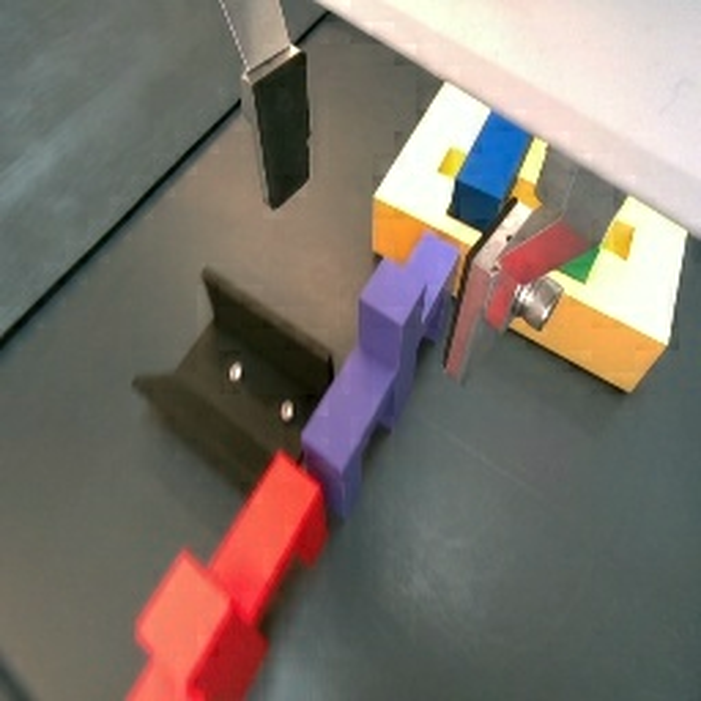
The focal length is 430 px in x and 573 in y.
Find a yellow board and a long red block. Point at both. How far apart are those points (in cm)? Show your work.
Yellow board: at (614, 324), depth ≈ 30.3 cm
Long red block: at (283, 518), depth ≈ 23.2 cm
Offset across the image ≈ 24.1 cm
Depth offset = 30.3 − 23.2 = 7.1 cm
Total distance = √(offset across the image² + depth offset²) = √(24.1² + 7.1²) = 25.1 cm
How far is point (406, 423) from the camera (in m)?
0.329
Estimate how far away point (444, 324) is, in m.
0.366
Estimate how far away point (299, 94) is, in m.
0.153
